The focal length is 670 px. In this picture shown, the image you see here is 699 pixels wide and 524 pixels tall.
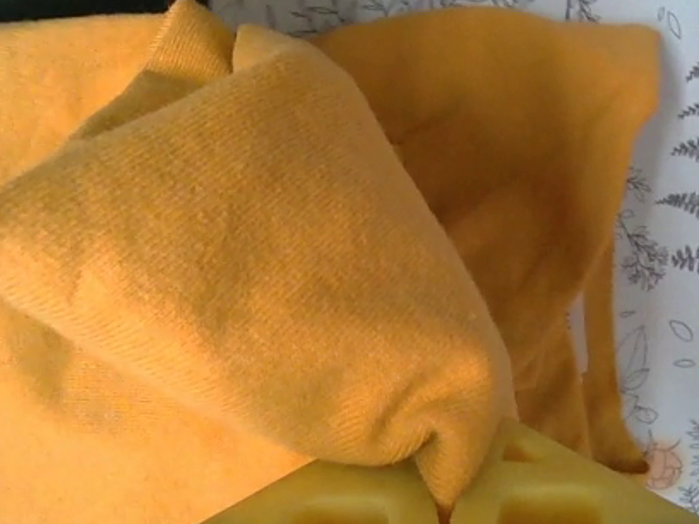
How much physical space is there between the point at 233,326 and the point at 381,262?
17 millimetres

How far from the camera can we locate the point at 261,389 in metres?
0.071

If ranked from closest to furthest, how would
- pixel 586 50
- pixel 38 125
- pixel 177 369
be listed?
pixel 177 369 → pixel 38 125 → pixel 586 50

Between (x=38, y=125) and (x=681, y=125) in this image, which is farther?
(x=681, y=125)

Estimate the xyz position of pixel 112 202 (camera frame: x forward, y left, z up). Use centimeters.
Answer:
(6.6, 2.2, 0.6)

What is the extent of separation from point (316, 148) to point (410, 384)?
1.11 inches

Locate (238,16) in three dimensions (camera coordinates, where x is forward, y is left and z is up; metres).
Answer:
(0.188, 0.031, 0.069)

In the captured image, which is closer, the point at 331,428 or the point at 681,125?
the point at 331,428

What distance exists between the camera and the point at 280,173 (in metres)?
0.072

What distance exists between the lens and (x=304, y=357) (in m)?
0.072

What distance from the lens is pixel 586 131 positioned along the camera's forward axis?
0.198 meters

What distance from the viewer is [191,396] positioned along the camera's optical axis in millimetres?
72

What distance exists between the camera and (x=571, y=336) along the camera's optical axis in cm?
22.8

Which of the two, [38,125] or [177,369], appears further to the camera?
[38,125]

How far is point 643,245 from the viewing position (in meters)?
0.224

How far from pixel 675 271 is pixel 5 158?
207 mm

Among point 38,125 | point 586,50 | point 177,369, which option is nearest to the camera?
point 177,369

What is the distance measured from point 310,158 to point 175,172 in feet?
0.047

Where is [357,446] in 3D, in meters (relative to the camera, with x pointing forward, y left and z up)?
(0.076, -0.001, -0.020)

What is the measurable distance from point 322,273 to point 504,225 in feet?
0.459

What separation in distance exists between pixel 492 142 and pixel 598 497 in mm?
145

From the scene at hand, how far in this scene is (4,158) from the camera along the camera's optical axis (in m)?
0.123

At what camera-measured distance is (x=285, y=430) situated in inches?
2.94
